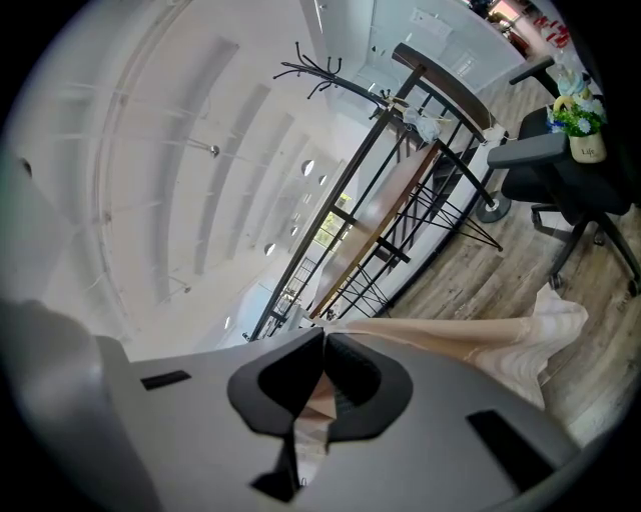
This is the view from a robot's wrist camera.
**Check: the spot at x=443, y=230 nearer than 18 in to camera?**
no

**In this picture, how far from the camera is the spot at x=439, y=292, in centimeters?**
Approximately 95.6 cm.

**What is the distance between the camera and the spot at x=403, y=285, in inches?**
The camera is 51.1 in from the spot at x=403, y=285.

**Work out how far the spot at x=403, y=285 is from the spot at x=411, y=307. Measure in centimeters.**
Best guess: 22.3 cm.

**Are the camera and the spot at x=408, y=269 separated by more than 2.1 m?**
no

